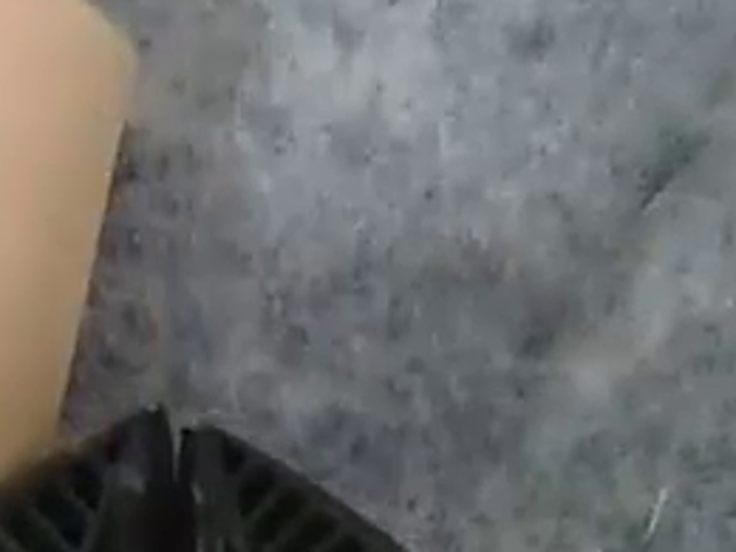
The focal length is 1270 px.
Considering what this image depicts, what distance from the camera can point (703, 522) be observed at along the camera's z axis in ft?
0.52

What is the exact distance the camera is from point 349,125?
0.500 ft

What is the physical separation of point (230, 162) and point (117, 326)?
0.02 meters

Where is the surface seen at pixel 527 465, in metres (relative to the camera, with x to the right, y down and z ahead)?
(0.019, 0.023, 0.155)

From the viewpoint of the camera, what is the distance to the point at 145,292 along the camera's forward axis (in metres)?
0.15

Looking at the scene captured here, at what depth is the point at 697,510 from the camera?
0.516 ft

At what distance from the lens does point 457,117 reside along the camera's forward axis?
0.15 m

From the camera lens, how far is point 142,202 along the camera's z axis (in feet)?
0.49

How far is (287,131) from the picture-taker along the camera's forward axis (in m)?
0.15

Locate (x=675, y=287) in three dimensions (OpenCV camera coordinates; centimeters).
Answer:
(3.7, 0.1, 15.6)

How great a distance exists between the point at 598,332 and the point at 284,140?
1.74 inches

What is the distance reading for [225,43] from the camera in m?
0.15

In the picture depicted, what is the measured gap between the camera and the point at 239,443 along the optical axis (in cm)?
12.7

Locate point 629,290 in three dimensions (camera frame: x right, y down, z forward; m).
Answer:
(0.031, 0.002, 0.156)

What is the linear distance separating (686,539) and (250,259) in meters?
0.06

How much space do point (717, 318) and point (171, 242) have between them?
0.217 feet

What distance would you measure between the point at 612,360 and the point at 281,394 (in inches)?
1.57
